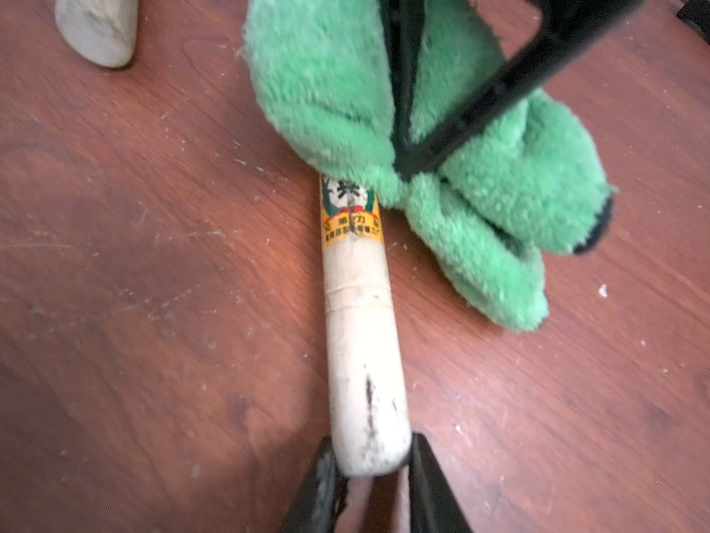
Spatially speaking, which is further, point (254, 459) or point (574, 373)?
point (574, 373)

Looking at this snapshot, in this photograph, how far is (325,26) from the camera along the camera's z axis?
0.084 meters

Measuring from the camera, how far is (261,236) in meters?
0.122

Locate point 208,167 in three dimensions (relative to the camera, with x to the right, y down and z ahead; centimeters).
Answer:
(-6.0, -3.8, 13.0)

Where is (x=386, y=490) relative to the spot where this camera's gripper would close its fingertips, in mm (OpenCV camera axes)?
(4, 16, 3)

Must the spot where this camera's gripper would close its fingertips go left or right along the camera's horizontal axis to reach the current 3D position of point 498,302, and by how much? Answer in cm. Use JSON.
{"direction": "right", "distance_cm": 4.4}

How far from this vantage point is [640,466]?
11.0 centimetres

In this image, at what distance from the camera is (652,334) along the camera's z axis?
0.133 m

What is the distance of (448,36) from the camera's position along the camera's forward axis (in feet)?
0.275

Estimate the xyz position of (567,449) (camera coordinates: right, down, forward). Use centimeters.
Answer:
(8.3, 6.7, 10.9)

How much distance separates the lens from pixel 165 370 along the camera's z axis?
10.2cm

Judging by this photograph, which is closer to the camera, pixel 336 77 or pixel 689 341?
pixel 336 77

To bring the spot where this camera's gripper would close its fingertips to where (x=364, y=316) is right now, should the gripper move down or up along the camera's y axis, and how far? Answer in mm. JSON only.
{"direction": "up", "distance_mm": 39}

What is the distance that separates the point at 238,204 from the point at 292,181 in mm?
24

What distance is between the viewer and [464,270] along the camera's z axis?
0.101 meters

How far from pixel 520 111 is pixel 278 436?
119 mm

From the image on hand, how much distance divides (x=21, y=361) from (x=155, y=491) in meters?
0.056

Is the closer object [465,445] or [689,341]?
[465,445]

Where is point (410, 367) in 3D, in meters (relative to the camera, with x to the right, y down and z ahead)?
(0.021, 0.036, 0.111)

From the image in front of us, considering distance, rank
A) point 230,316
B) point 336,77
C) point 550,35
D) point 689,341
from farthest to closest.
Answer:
point 689,341 > point 230,316 > point 336,77 > point 550,35

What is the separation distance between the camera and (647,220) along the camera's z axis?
15.9cm

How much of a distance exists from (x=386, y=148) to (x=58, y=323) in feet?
0.389

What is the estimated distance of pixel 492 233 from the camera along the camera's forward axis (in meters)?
0.098

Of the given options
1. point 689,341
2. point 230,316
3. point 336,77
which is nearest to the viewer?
point 336,77

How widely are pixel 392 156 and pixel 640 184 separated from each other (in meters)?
0.172

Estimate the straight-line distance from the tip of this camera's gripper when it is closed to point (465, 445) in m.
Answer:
0.036

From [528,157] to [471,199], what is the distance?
0.018 metres
